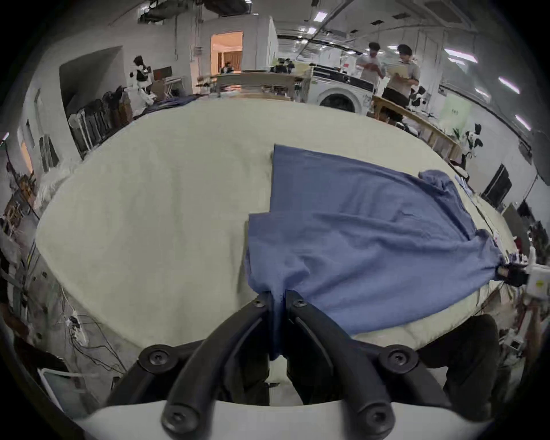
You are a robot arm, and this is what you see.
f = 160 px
distance from camera to the point at (386, 117) (centimeters)? Tell me briefly.
It's 186.0 centimetres away.
Let me know whether the point at (273, 108) is farther from the camera than 120 centimetres.
No
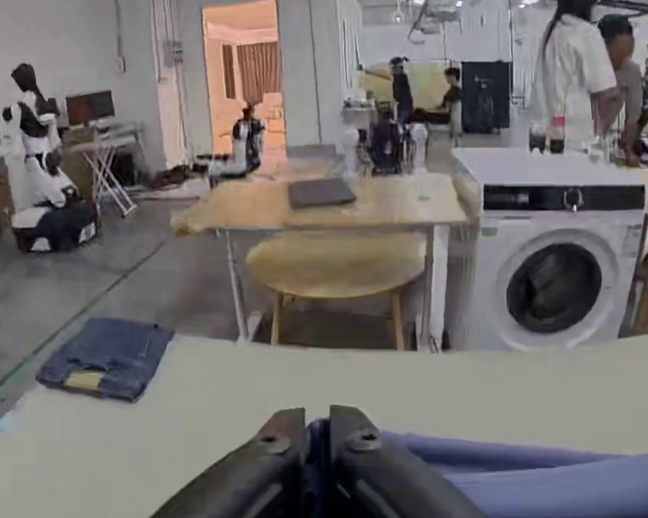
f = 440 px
distance from camera to the point at (533, 141) (centimeters)? Tell me briefly.
It's 160.7 centimetres away.
Let me know whether the point at (59, 284) is farther from the camera than 200 centimetres.
Yes
